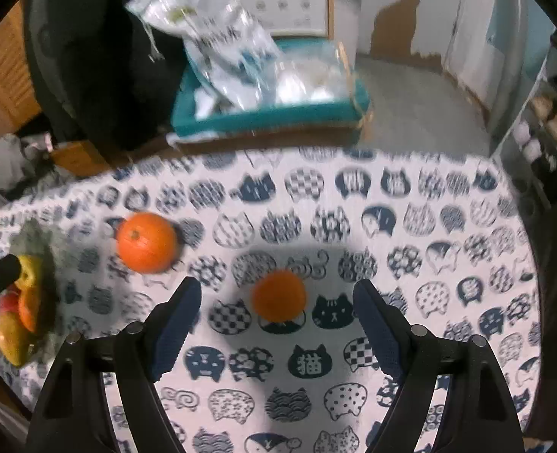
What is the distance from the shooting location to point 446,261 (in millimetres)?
204

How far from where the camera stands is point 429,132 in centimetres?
80.3

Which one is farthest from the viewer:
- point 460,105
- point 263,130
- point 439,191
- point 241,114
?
point 460,105

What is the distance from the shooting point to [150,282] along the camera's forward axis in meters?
0.21

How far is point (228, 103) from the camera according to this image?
15.65 inches

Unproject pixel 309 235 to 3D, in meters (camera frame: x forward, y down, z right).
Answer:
(0.230, 0.009, 0.030)

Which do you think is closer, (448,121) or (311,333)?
(311,333)

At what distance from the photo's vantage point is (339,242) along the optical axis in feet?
0.74

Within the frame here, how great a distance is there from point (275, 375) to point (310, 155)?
0.734ft

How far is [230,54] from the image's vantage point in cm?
32.6

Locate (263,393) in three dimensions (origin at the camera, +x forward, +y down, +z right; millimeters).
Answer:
(169, 148, -13)

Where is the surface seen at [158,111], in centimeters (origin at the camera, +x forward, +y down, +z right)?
(54.6, -32.8, -34.4)

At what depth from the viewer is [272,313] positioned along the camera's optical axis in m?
0.18

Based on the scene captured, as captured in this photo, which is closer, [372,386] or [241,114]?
[372,386]

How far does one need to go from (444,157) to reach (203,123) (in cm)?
36.3

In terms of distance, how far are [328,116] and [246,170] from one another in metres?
0.20

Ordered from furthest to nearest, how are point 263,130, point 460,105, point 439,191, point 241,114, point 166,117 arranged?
point 460,105 → point 166,117 → point 263,130 → point 241,114 → point 439,191

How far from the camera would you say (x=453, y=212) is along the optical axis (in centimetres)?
22.0

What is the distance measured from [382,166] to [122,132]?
65.5 cm

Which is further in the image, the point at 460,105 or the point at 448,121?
the point at 460,105

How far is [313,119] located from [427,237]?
0.26 metres

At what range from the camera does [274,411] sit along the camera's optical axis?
0.16 meters

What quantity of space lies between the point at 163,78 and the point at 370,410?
2.142ft
